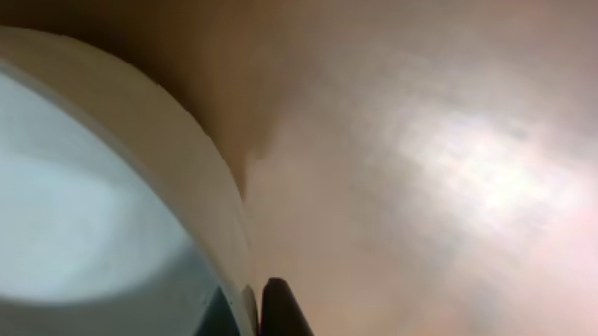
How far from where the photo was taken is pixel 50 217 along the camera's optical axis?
12.5cm

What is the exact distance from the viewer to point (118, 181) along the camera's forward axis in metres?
0.119

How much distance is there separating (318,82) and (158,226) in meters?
0.056

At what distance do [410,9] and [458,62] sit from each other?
0.017 metres

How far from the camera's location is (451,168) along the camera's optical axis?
0.124 m

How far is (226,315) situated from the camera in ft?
0.247

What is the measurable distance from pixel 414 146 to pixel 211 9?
0.058 m

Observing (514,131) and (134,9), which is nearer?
(134,9)

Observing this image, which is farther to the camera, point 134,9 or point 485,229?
point 485,229

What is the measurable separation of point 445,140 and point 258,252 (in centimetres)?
5.7

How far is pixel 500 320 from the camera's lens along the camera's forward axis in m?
0.153

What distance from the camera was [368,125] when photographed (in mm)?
117

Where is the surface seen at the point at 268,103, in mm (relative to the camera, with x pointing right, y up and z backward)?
(-7, 15, -113)

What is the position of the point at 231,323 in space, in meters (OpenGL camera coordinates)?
(-0.010, -0.023, -0.073)

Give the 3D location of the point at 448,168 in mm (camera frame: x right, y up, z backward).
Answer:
(36, 0, -124)

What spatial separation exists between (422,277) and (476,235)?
0.019m

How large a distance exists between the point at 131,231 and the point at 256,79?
0.054 meters

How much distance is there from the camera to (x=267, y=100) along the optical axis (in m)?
0.112

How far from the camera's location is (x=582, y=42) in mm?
109

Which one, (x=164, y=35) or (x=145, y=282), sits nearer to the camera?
(x=164, y=35)

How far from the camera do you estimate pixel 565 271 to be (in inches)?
5.67
